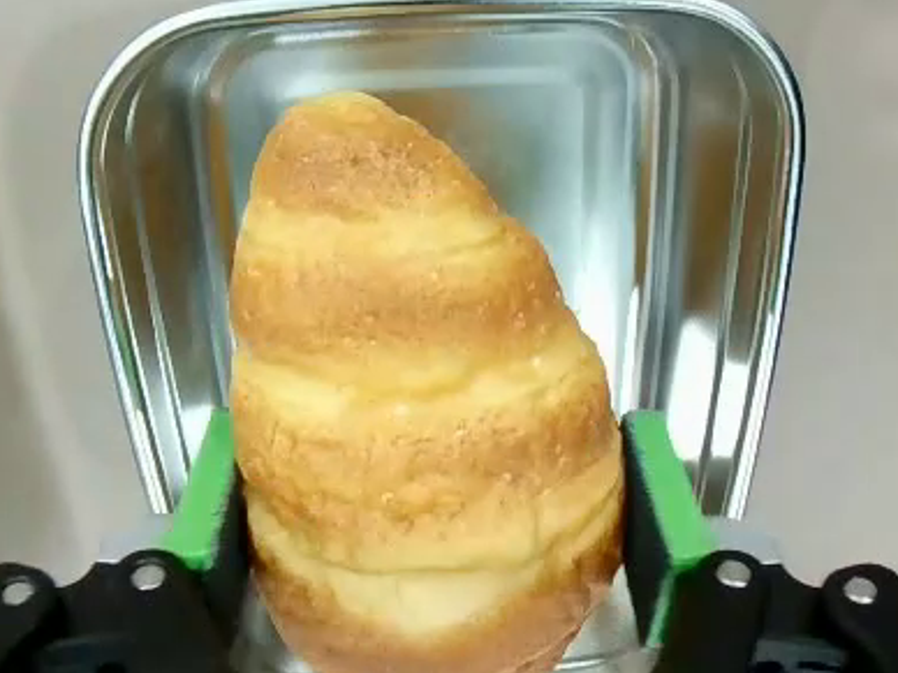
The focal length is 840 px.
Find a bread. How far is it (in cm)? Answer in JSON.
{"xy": [415, 394], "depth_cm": 10.5}
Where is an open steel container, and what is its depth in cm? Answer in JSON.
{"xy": [711, 225], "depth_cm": 17.3}
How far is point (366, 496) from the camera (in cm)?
10.3
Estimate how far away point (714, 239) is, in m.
0.17
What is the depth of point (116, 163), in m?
0.14
